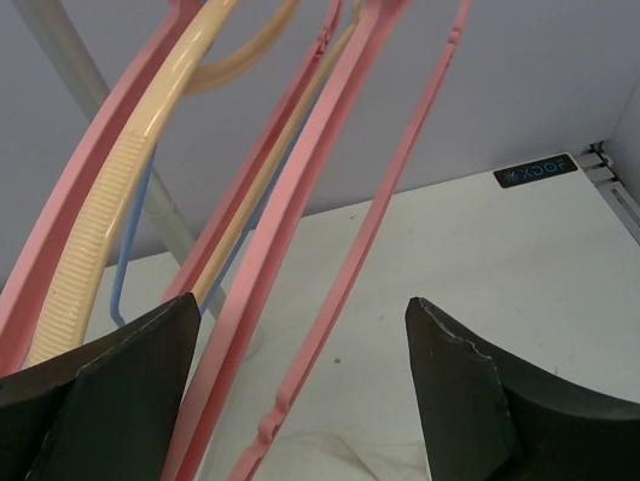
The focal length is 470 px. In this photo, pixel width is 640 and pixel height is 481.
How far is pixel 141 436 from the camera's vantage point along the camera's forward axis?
0.357 feet

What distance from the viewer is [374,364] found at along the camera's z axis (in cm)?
52.7

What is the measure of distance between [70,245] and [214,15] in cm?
9.1

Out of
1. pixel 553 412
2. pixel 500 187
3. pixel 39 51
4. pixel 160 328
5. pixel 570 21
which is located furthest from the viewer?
pixel 500 187

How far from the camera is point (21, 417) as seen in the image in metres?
0.064

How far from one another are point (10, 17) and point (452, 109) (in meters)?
0.463

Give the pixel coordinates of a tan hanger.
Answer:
(115, 201)

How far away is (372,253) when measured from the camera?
616 millimetres

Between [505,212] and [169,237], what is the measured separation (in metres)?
0.442

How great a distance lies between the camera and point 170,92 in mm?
155

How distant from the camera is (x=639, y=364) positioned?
48.6 centimetres

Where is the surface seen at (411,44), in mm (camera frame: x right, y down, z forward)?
(96, -207, 504)

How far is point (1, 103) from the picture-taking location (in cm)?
46.8

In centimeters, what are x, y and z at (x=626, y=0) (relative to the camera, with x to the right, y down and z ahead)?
(33.1, -25.9, 51.3)

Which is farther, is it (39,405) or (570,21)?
(570,21)

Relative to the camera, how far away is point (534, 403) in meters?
0.070

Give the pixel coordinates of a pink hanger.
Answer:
[350, 273]

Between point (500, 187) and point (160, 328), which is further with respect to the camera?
point (500, 187)

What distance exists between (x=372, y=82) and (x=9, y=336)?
461 mm
